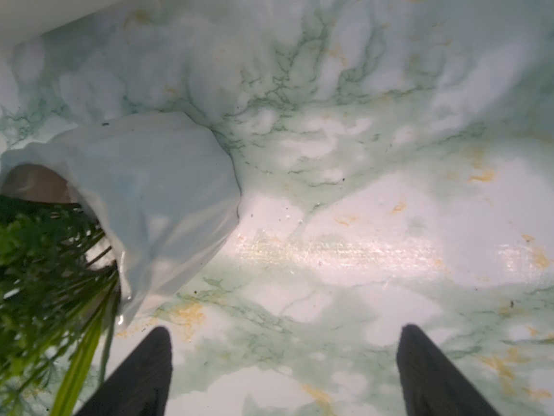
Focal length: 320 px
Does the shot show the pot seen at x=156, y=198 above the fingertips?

Yep.

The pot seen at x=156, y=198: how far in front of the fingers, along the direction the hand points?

2.1 in from the fingertips.

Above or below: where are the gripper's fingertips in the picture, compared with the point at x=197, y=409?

The gripper's fingertips appear above the point at x=197, y=409 in the picture.

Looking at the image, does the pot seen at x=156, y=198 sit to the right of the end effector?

Nope

